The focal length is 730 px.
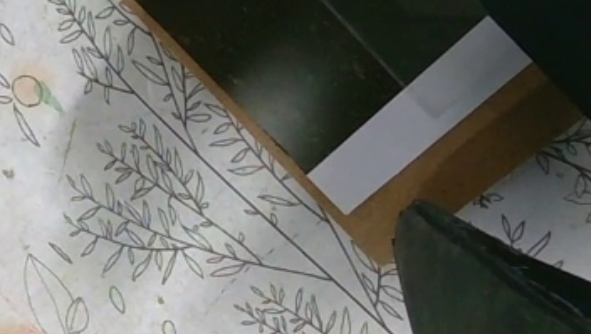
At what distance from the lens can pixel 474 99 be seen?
0.478ft

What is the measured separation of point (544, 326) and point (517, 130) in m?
0.063

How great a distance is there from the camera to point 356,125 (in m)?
0.152

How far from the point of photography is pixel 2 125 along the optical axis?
175mm

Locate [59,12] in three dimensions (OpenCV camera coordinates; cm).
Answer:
(-5.5, -3.6, 16.3)

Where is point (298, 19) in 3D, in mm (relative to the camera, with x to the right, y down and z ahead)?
(0, -30, 147)

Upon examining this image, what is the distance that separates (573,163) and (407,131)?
0.032 metres

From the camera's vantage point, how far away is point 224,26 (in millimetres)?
151

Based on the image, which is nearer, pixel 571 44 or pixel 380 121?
pixel 571 44

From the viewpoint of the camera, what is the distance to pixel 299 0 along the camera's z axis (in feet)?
0.478

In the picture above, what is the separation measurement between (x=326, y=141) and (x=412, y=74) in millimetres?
22

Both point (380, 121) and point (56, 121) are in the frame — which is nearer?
point (380, 121)

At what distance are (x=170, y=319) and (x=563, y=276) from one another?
0.340 feet

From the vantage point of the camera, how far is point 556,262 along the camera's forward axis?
15.7cm

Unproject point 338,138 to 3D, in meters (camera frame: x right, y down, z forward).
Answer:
(0.008, -0.006, 0.154)

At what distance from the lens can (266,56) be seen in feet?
0.495

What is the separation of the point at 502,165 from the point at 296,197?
0.044 m

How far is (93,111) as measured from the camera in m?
0.169

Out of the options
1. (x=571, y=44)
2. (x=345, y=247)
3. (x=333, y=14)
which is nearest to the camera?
(x=571, y=44)

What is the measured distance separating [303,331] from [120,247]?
49mm

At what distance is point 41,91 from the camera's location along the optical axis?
0.170 m

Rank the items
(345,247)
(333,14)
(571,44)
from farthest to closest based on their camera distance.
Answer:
(345,247), (333,14), (571,44)
